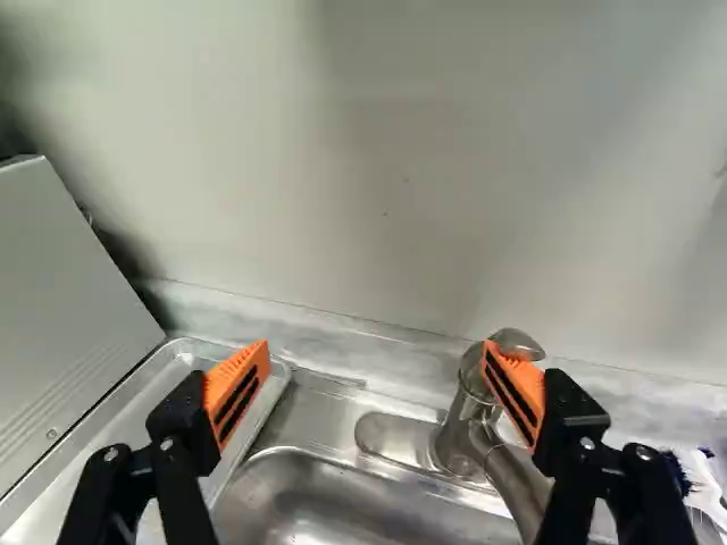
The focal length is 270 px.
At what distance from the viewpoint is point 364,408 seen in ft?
1.219

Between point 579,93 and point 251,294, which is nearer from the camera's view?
point 579,93

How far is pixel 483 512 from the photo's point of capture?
286 millimetres

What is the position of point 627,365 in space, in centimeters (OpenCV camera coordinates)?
(29.7, 9.4, 30.9)

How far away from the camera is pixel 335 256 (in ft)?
1.077

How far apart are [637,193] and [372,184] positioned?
0.722 ft

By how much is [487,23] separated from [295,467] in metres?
0.475

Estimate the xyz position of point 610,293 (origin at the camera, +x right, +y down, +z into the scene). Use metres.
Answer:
(0.236, 0.009, 0.265)

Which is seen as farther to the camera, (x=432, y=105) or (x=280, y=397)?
(x=280, y=397)

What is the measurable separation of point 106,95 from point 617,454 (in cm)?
50.1

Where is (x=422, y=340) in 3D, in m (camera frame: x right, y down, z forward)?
(0.064, 0.074, 0.358)

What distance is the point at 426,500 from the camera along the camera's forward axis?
302 mm

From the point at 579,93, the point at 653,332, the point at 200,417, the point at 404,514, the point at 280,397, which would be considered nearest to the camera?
the point at 200,417

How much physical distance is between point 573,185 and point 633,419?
303 mm

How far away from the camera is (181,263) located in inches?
16.42

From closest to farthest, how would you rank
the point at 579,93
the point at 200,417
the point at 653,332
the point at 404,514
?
the point at 200,417
the point at 579,93
the point at 653,332
the point at 404,514

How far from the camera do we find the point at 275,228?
327 millimetres

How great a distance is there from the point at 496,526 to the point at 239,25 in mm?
536

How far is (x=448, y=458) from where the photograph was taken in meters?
0.297

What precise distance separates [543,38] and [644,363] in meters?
0.348

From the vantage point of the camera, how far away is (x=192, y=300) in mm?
433

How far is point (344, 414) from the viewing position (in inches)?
14.40
